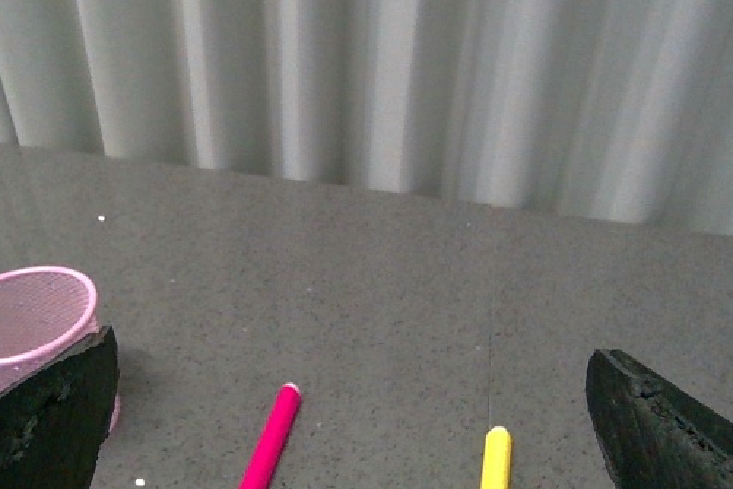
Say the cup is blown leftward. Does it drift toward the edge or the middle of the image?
the edge
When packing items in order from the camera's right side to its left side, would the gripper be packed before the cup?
yes
